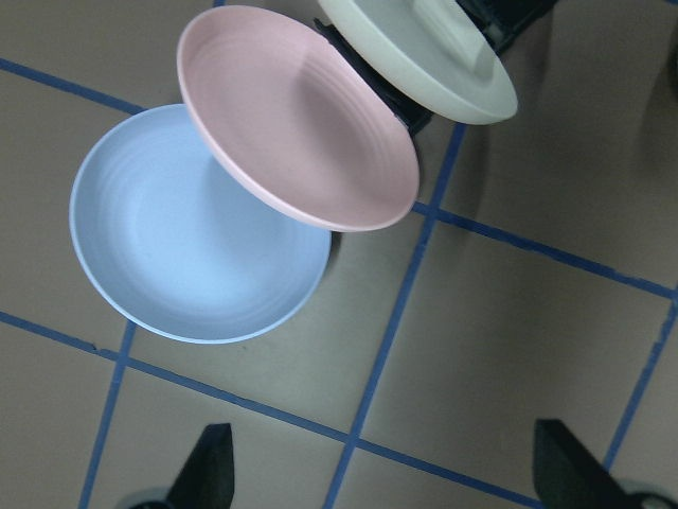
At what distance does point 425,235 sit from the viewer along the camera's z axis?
0.459 metres

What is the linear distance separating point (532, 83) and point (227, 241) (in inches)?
11.96

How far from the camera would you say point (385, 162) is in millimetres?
409

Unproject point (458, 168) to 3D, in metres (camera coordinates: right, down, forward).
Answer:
(0.106, -0.081, 0.449)

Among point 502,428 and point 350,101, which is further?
point 502,428

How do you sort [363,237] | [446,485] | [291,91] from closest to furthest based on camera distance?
[291,91]
[363,237]
[446,485]

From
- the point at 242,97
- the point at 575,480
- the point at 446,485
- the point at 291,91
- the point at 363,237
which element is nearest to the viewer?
the point at 575,480

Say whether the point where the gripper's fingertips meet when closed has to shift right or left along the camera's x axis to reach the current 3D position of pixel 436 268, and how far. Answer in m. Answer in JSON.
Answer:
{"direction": "right", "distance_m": 0.077}

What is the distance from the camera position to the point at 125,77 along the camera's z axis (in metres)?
0.451

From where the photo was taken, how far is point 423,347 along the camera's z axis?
47.4 centimetres

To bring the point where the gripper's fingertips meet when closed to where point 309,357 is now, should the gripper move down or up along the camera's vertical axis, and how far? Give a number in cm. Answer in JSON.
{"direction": "down", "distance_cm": 4.2}

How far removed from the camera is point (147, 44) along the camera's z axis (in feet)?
1.462

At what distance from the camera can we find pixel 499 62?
1.308 feet

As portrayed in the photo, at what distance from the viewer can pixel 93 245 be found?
0.378 meters

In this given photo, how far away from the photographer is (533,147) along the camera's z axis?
0.443 m

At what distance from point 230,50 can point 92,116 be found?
0.581 feet

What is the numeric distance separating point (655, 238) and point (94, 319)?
0.538m

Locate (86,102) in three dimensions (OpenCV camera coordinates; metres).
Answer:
(-0.237, -0.143, 0.456)

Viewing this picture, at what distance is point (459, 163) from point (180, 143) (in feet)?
0.810

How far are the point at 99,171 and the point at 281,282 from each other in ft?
0.553

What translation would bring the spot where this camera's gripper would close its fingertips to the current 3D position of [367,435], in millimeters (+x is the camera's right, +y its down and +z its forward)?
(13, 120, 328)

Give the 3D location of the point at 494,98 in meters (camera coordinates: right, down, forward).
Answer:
(0.115, -0.119, 0.370)

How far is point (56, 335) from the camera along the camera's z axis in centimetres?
48.8

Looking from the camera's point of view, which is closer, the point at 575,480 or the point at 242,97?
the point at 575,480

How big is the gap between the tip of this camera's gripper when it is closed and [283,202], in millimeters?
181

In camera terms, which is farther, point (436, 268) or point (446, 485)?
point (446, 485)

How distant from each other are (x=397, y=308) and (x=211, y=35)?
280mm
